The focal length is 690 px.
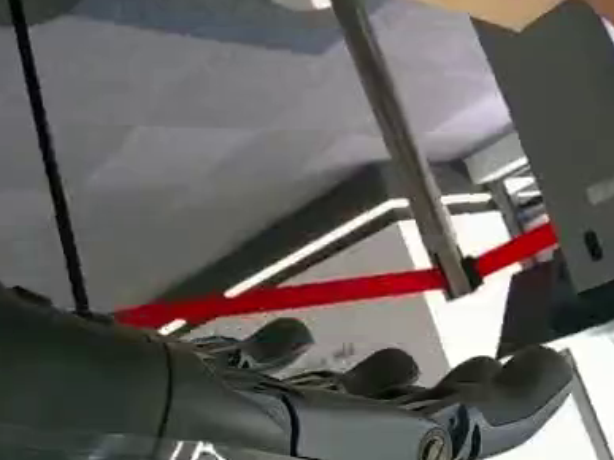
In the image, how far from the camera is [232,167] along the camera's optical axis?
2.566 m

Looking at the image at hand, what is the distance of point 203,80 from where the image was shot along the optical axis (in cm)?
192.2

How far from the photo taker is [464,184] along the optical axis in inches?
138.64

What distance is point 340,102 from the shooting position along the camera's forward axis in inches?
92.44

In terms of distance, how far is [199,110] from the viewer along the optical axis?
206.9cm

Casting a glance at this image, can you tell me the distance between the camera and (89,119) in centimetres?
190.9

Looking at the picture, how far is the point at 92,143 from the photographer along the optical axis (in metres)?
2.037

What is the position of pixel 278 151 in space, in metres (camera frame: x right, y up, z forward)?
(-0.097, 0.294, 2.564)

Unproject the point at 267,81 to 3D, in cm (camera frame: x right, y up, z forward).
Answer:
(-11.2, 44.5, 205.5)

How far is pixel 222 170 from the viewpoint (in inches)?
100.63

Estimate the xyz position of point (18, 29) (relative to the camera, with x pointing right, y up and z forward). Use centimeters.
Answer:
(-58.2, 41.2, 144.5)

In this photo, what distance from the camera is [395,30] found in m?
2.034
